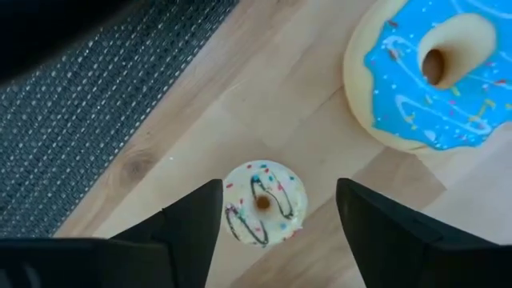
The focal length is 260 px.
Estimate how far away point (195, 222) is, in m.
0.073
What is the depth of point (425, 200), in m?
0.153
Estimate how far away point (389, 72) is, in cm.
10.9
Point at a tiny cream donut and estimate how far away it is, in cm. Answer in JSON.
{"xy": [266, 198], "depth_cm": 13.6}
